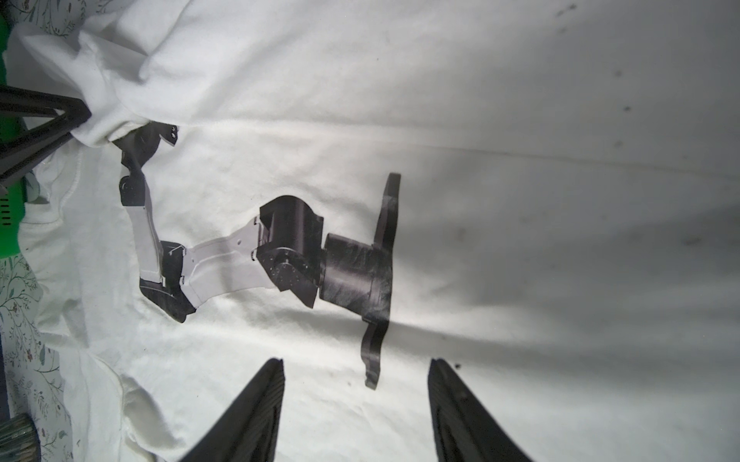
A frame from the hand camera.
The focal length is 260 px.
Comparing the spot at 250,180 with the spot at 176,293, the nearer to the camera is the spot at 250,180.
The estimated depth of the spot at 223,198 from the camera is 18.7 cm.
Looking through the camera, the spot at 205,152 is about 19.1 cm away.
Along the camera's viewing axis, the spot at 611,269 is 10.1 cm out.
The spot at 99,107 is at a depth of 21.3 cm.
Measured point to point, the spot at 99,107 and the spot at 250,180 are 15.8 cm apart.
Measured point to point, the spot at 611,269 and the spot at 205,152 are 23.9 cm apart.
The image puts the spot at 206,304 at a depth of 19.9 cm.
